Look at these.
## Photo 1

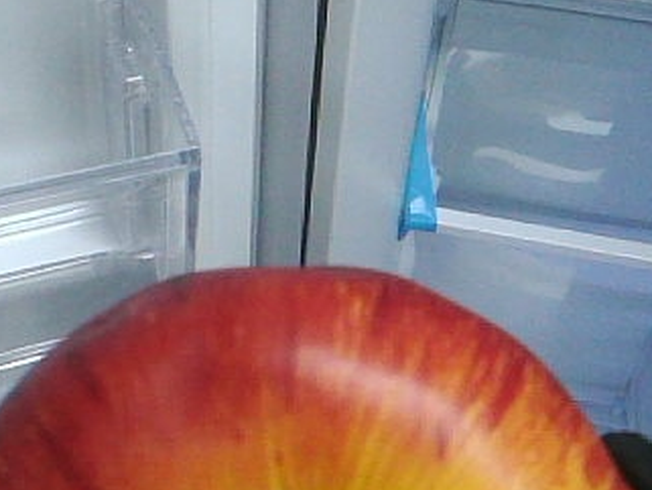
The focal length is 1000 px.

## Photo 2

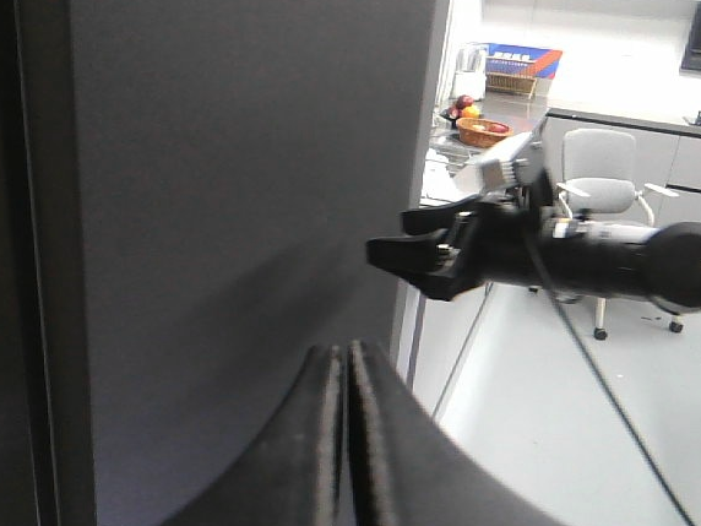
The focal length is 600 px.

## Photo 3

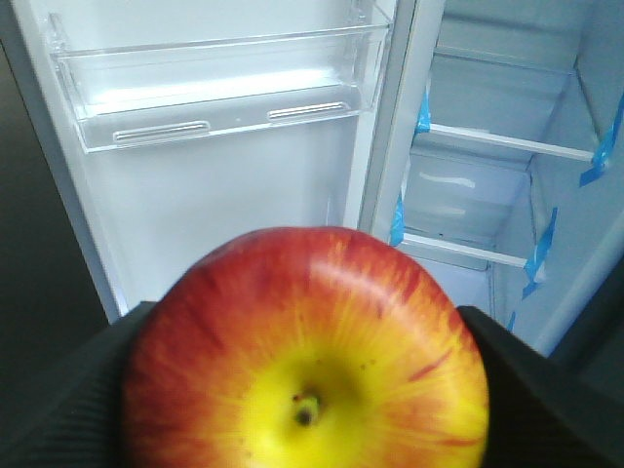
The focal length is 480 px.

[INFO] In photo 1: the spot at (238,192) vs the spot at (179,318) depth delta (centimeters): 26.8
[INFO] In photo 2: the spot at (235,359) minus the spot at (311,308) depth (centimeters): -10.0
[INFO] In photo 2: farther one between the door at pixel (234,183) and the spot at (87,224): door at pixel (234,183)
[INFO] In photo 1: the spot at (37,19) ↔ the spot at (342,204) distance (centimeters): 19.4
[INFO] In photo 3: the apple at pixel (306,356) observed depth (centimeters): 8.8
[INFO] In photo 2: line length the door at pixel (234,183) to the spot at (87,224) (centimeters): 14.1
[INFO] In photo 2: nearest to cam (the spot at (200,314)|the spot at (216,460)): spot at (200,314)
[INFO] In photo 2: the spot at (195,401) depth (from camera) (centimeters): 48.8
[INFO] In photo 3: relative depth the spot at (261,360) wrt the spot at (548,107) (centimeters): -89.2
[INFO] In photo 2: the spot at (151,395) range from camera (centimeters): 43.5
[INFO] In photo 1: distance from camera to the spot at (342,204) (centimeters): 45.7
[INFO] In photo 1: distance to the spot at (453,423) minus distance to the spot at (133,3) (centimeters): -20.1
